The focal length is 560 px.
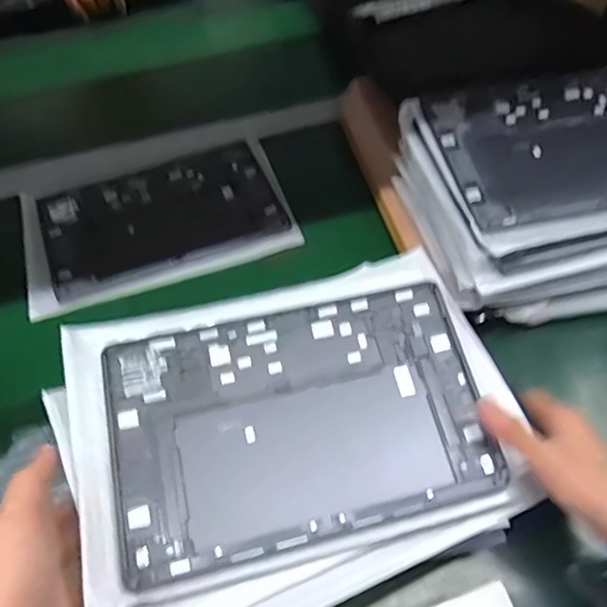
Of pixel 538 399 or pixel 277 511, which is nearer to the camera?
pixel 277 511

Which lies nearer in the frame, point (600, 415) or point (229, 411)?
point (229, 411)

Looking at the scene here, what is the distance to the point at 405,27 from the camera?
897 mm

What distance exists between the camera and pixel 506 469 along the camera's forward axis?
36.8cm

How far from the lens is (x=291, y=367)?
413 mm

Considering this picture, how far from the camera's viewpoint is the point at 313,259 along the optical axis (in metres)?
0.615

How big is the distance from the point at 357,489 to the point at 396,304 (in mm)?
147

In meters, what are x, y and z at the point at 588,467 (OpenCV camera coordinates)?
(0.188, 0.108, 0.350)

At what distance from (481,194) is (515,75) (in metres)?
0.447

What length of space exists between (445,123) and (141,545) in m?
0.436

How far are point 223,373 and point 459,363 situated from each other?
0.174 m

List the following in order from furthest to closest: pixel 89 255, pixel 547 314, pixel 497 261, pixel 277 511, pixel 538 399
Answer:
pixel 89 255 > pixel 547 314 > pixel 497 261 > pixel 538 399 > pixel 277 511

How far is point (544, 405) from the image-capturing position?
397 millimetres

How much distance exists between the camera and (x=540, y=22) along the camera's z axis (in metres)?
0.780

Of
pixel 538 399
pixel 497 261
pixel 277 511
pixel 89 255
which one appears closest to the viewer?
pixel 277 511

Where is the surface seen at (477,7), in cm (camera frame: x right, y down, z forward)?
(25.2, -42.2, 81.9)

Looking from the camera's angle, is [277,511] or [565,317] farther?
[565,317]

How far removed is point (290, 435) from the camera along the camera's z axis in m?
0.390

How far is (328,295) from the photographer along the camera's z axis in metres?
0.445

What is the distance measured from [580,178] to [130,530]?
0.474 m

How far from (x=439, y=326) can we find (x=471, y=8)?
61.1cm

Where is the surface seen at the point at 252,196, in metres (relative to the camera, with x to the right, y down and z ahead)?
(-0.058, -0.124, 0.679)

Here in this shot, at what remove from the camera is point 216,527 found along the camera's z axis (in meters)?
0.360
